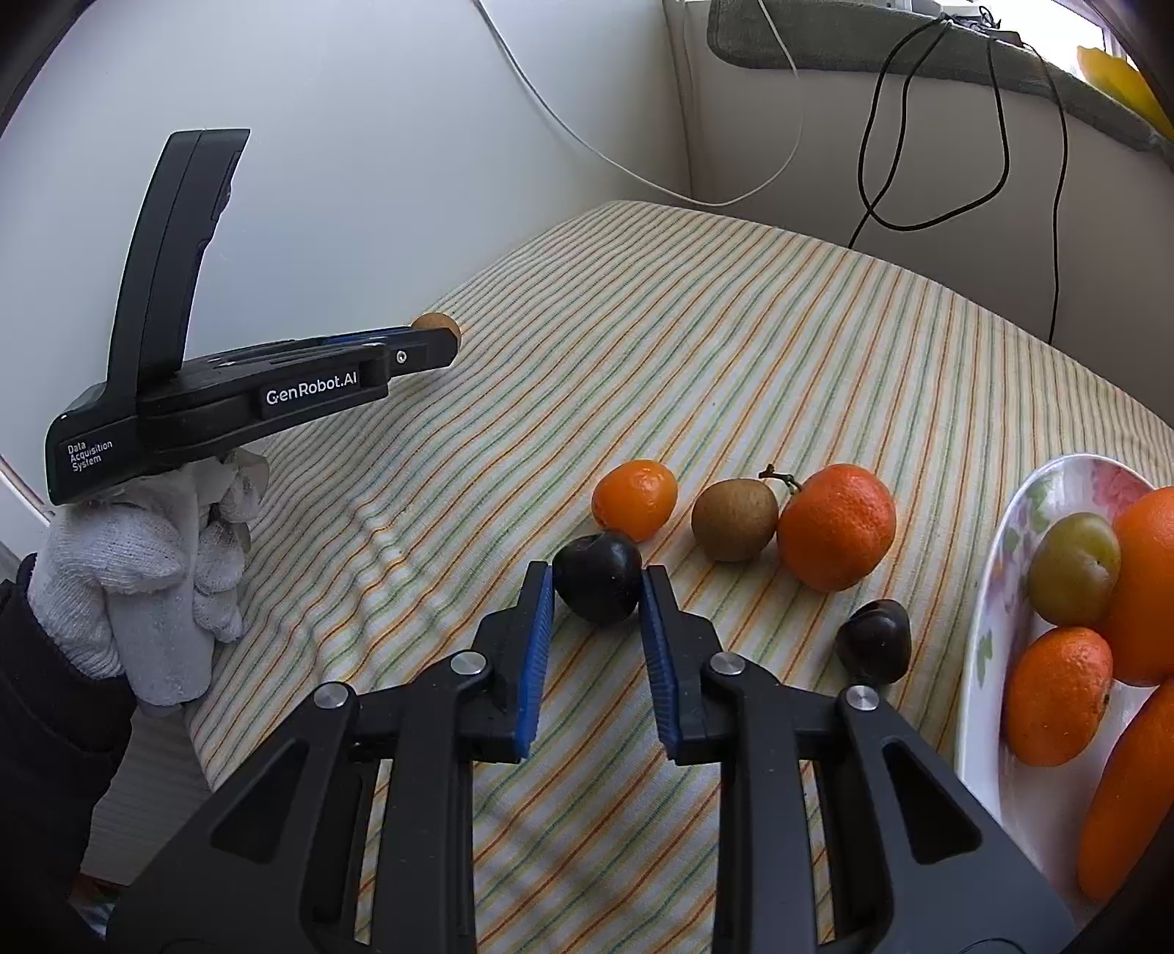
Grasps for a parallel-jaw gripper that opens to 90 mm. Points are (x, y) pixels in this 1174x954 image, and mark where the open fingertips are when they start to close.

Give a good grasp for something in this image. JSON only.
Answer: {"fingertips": [[778, 630], [828, 459]]}

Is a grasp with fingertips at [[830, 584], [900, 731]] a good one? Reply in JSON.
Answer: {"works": false, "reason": "blocked"}

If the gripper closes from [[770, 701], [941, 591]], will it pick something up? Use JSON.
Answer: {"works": true}

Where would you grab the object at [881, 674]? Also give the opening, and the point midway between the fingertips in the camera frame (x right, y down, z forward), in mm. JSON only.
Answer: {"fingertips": [[806, 682], [922, 621]], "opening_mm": 42, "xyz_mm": [78, 52, 101]}

